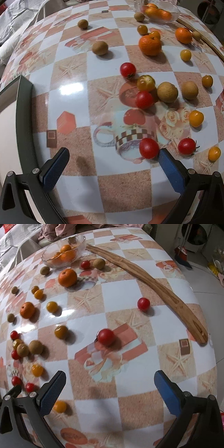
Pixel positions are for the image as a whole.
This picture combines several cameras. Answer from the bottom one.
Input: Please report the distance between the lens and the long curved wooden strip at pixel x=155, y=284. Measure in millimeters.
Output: 158
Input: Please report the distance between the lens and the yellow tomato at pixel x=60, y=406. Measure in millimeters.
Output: 115
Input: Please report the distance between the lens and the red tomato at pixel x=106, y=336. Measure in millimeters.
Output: 133
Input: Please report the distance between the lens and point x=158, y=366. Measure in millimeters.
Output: 136
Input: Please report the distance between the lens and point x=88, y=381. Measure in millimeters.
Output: 138
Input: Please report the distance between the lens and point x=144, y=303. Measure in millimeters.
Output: 144
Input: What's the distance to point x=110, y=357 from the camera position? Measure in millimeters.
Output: 144
